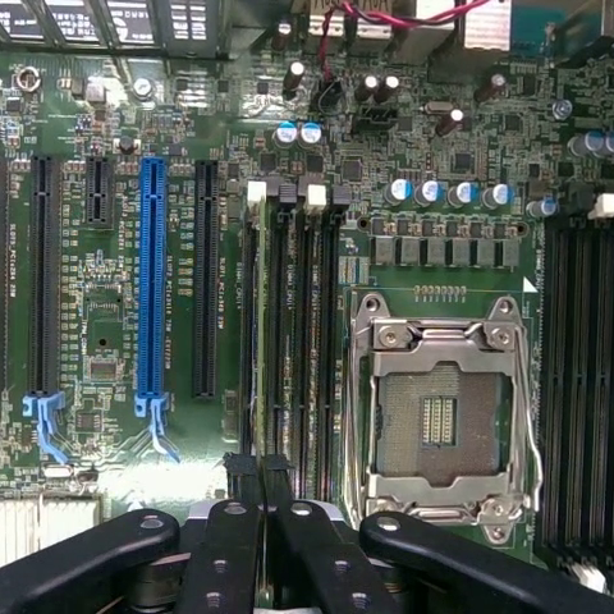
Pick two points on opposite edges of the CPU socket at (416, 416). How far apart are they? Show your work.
Real size ≈ 7.8 cm
Edge pixels: (345, 414), (532, 421)
Size in the image = sqrt((532 - 345)^2 + (421 - 414)^2) = 187 px
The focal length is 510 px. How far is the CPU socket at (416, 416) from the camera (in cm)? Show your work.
Distance from the camera = focal length * real size / size in the image = 510 * 7.8 / 187 = 21.3 cm
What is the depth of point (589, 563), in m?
0.200
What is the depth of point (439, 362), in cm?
20.2
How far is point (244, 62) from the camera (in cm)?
19.9
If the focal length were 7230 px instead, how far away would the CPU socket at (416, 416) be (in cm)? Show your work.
Distance from the camera = focal length * real size / size in the image = 7230 * 7.8 / 187 = 301.6 cm
